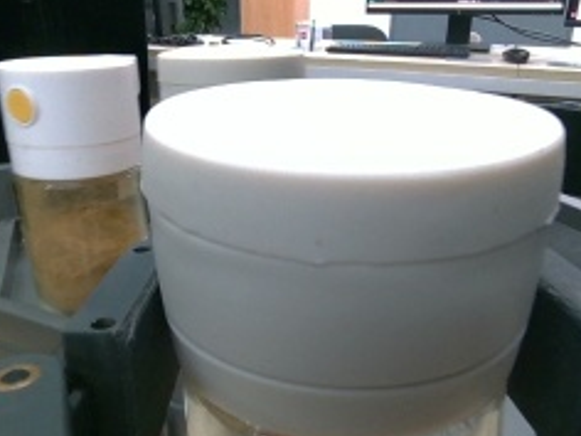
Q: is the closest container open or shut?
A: shut, the lid is on
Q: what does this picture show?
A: a close view of a clear container with a big white lid, with more white-lidded containers behind it and a desk with a computer in the background.
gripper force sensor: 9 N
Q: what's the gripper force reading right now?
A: 9 N
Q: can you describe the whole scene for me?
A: a large white lid on a clear container fills most of the view, and a similar container with tan contents and a yellow-orange dot on its lid stands to the left. dark grey parts with holes in them sit around the containers. behind them is an office area with a light desk, a monitor, a keyboard and a mouse.
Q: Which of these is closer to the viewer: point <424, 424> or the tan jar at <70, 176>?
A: Point <424, 424>
